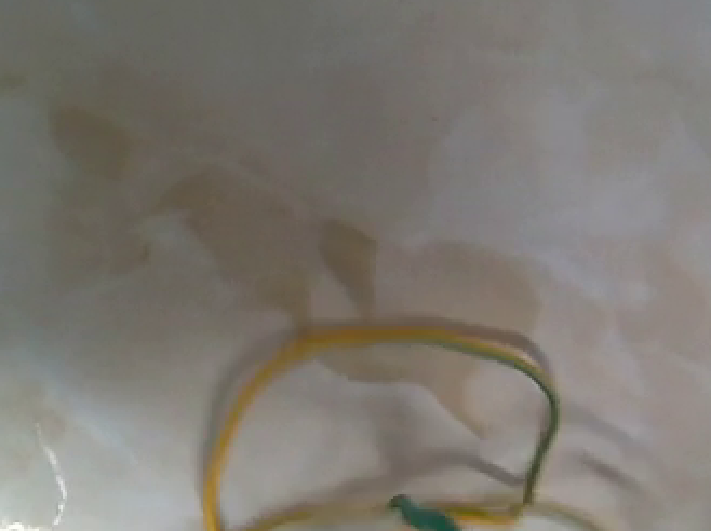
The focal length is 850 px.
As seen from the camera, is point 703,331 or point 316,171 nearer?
point 316,171

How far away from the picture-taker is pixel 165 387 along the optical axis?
11.9cm

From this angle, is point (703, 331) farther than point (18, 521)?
Yes

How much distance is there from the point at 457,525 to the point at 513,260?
4.7 centimetres

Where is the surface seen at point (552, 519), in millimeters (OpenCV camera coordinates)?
(35, 46, 147)

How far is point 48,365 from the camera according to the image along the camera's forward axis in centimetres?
11.3

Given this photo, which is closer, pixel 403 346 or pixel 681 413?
pixel 403 346

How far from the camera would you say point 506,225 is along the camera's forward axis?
0.423 feet

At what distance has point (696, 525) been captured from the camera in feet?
0.525

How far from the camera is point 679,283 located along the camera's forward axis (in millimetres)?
142

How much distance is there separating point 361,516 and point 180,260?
5.1 centimetres

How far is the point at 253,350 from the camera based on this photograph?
12.1cm

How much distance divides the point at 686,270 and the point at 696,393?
2.5 cm

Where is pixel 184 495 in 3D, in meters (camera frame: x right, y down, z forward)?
(-0.025, 0.034, 0.124)

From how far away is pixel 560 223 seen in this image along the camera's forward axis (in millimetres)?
132

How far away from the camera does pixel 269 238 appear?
118 millimetres
